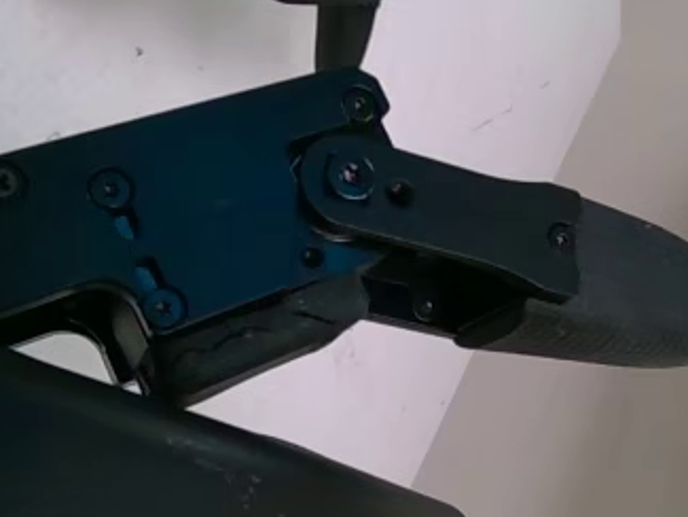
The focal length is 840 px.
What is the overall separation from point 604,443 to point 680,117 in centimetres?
37.1

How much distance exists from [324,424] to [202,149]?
46.2 centimetres

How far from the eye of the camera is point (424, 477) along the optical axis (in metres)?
0.712

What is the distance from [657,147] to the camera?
0.839 meters

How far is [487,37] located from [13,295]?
579 millimetres

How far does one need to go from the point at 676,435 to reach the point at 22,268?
68.0cm

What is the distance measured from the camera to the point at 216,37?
0.353 metres

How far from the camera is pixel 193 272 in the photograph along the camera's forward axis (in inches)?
3.20

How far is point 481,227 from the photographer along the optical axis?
93 mm

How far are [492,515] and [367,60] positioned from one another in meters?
0.403

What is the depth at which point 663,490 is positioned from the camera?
64.7 cm

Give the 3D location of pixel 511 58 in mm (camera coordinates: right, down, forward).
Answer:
(134, -160, 667)

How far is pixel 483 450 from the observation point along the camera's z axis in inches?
27.89

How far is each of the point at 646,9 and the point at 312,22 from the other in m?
0.662

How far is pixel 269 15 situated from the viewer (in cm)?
38.0

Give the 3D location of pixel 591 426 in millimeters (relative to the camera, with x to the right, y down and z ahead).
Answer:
(211, 144, 690)

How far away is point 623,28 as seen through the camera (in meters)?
0.936

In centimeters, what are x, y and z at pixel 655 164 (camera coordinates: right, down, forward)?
(31.6, -9.6, 82.8)
